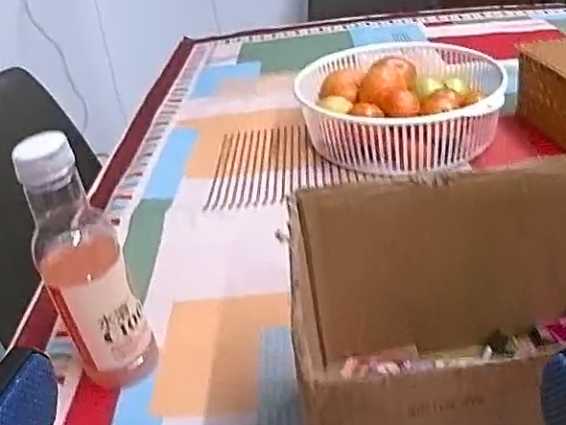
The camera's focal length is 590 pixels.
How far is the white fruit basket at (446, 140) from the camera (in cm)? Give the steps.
Actual span ≈ 21.6 cm
Opposite edges: (301, 109), (500, 109)
Span in pixels = 500 - 301 = 199 px
Distance = focal length · actual span / span in pixels = 590 · 21.6 / 199 = 64.0 cm
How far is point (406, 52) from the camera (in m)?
0.808
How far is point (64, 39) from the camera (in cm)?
171.9
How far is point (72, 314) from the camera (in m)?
0.385
